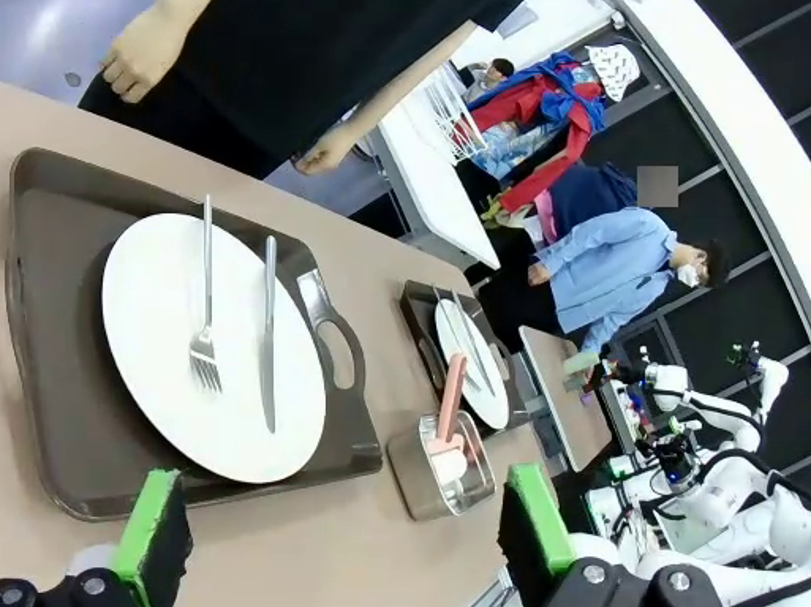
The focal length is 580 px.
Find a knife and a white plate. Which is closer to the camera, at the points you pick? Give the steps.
Knife: at (269, 247), depth: about 61.2 cm
White plate: at (154, 275), depth: about 47.1 cm
Compare the depths: 47.1 < 61.2
Closer: white plate
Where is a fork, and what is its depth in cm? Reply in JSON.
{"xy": [203, 353], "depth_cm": 48.4}
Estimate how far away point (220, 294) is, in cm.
53.9
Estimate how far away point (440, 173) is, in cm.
169.7
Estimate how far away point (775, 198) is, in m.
3.152
